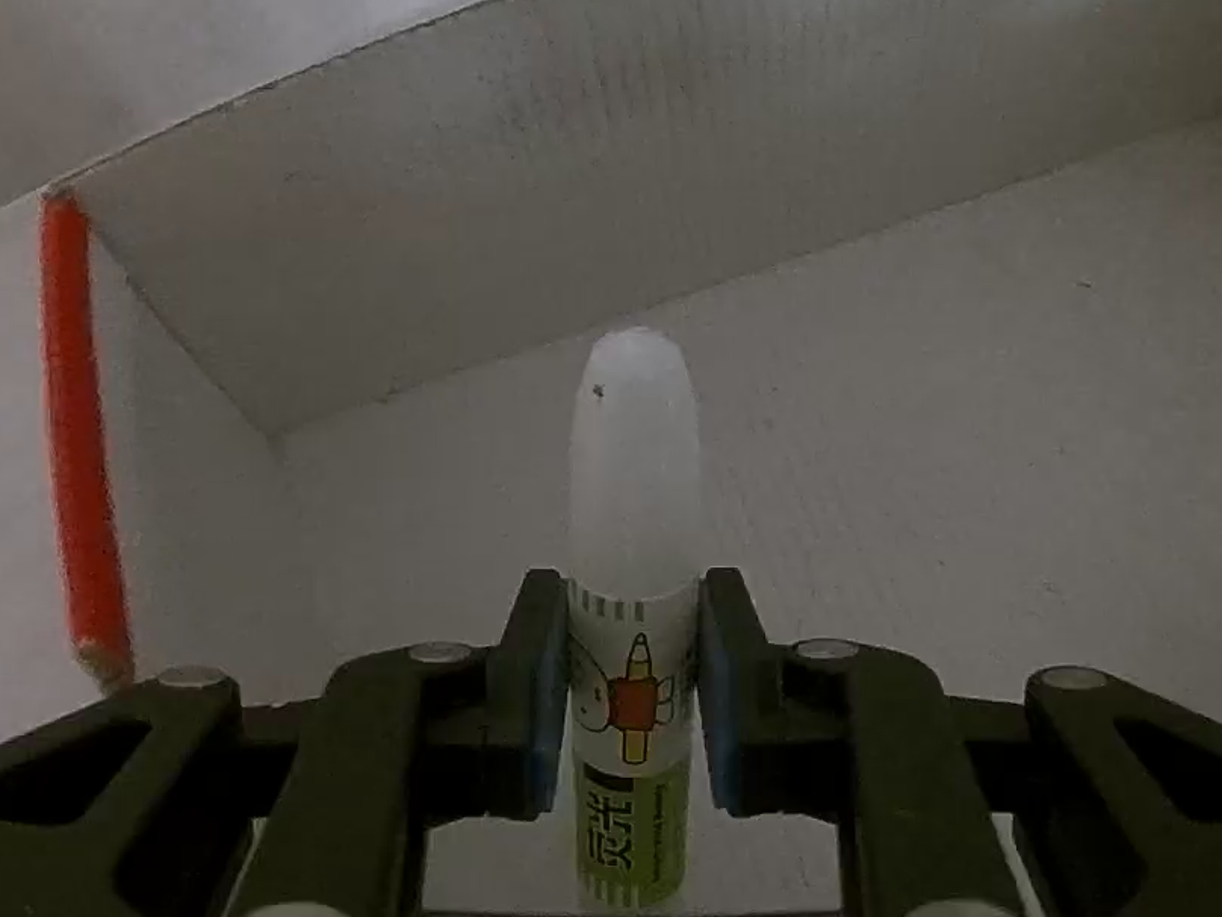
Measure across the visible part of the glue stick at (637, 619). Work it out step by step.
Real size ≈ 1.4 cm
Edges: (567, 619), (697, 619)
Apparent size = 697 - 567 = 130 px
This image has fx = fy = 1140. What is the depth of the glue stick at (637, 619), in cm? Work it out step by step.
Distance from the camera = focal length · real size / apparent size = 1140 · 1.4 / 130 = 12.3 cm
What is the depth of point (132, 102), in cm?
100.1
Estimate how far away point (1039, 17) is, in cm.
20.0
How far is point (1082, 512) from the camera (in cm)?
21.9
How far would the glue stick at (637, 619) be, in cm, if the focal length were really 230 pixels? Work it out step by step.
Distance from the camera = focal length · real size / apparent size = 230 · 1.4 / 130 = 2.5 cm
